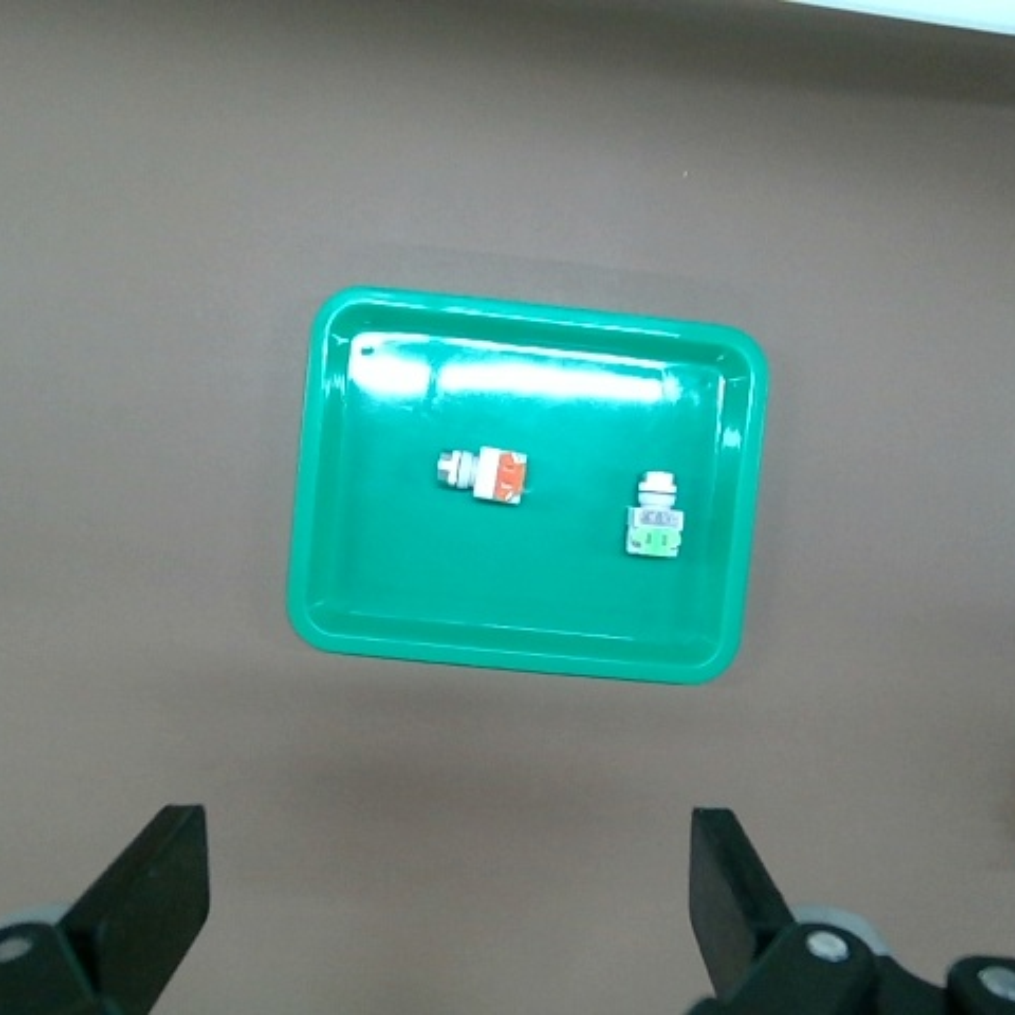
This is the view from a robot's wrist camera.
For this image, determine the depth of the green tray located at 409,569.
A: 396 millimeters B: 622 millimeters
B
Quick check: the green tray located at 409,569 wider than 800 millimeters?
A: No B: Yes
A
